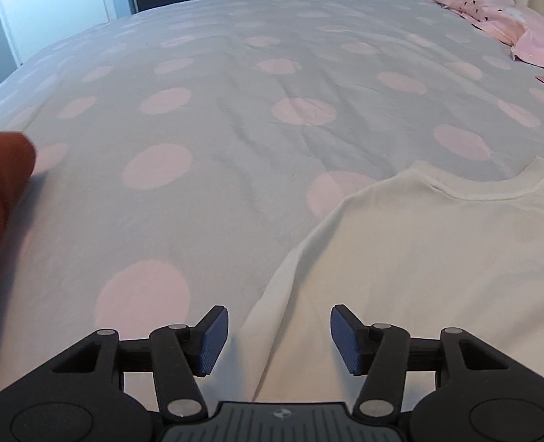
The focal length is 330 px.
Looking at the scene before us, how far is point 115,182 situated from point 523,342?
377mm

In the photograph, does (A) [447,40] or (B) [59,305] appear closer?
(B) [59,305]

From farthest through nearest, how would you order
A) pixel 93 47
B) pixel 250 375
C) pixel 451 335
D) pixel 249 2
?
pixel 249 2, pixel 93 47, pixel 250 375, pixel 451 335

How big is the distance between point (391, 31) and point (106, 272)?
0.716 meters

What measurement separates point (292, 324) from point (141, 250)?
13.0cm

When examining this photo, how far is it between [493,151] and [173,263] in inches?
13.97

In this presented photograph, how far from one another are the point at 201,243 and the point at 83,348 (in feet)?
0.534

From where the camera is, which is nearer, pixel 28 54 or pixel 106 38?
pixel 106 38

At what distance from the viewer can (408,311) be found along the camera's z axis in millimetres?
196

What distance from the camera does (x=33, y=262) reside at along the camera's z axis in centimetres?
23.7

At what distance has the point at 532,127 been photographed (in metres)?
0.350

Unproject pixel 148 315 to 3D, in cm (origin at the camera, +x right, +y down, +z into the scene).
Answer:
(-8.3, 6.2, 20.3)

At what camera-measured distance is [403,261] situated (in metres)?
0.222

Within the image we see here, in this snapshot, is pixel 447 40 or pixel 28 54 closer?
pixel 447 40

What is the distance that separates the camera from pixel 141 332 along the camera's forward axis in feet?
0.636

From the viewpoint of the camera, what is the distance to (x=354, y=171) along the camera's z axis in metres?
0.290

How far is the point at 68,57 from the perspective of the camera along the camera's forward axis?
2.323 ft

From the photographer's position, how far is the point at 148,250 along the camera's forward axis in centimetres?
24.1

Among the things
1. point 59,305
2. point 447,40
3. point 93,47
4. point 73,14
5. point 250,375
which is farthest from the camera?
point 73,14

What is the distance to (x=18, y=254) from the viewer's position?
9.59 inches

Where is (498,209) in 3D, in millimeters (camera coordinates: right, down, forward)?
(208, -13, 251)

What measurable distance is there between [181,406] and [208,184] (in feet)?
0.793

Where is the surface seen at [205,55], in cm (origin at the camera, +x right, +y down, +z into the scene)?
(-12.0, -29.6, 52.8)
